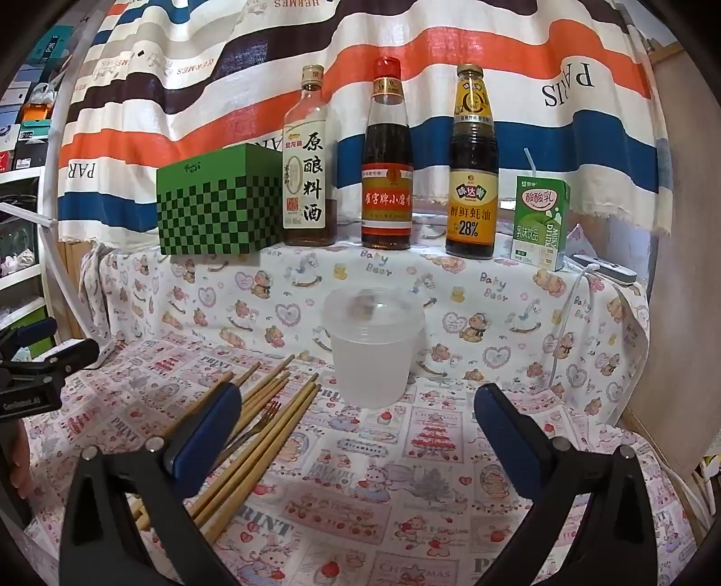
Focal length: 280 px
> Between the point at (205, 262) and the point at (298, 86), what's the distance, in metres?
0.312m.
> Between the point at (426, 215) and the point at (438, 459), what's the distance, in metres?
0.302m.
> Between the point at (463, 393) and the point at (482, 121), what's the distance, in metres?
0.310m.
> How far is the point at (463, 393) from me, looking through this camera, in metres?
0.291m.
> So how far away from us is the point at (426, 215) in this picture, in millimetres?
361mm.
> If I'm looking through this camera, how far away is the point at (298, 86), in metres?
0.331m.
